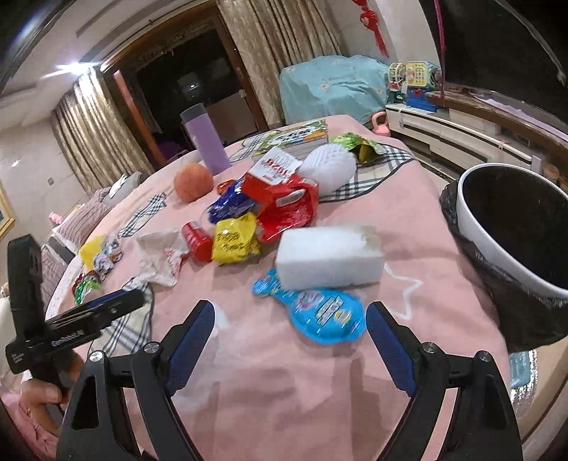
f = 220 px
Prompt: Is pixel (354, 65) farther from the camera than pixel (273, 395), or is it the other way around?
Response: Pixel (354, 65).

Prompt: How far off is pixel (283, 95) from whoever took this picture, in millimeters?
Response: Approx. 1887mm.

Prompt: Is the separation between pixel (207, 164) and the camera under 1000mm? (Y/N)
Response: Y.

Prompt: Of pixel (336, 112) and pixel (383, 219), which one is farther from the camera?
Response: Pixel (336, 112).

